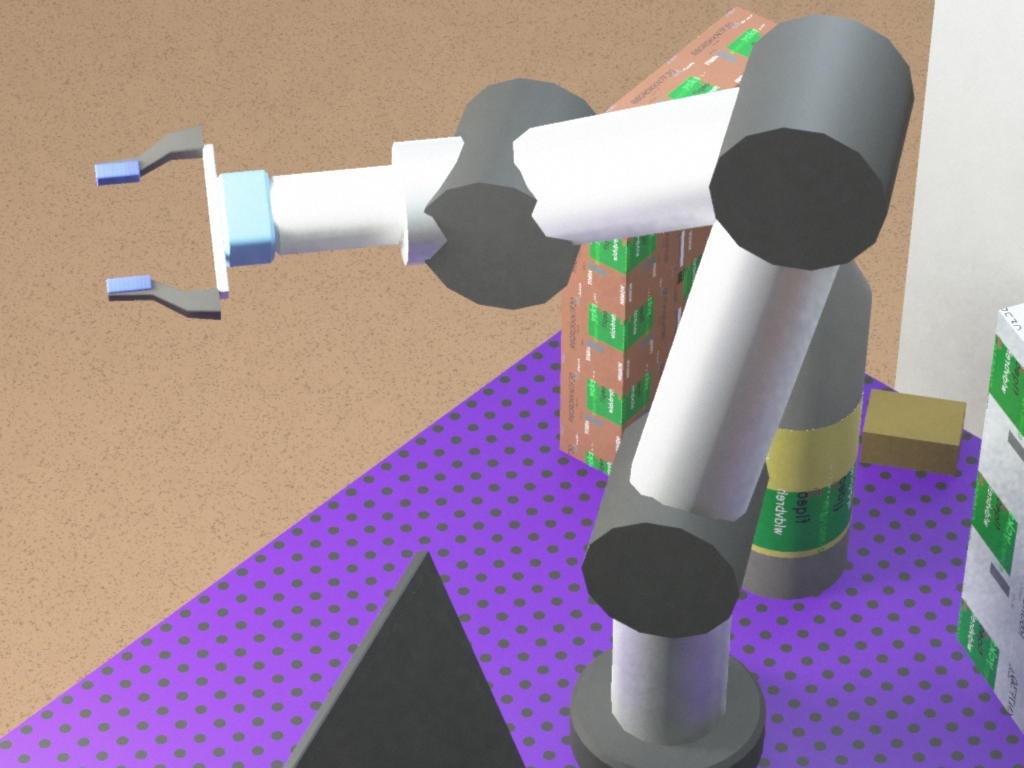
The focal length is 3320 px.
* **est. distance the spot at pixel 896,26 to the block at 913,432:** 5.7 ft.
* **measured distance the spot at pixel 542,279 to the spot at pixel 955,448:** 1.5 ft.
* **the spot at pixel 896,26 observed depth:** 13.1 ft.
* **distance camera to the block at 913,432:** 7.6 ft.
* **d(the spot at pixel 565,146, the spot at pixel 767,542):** 1.3 ft.
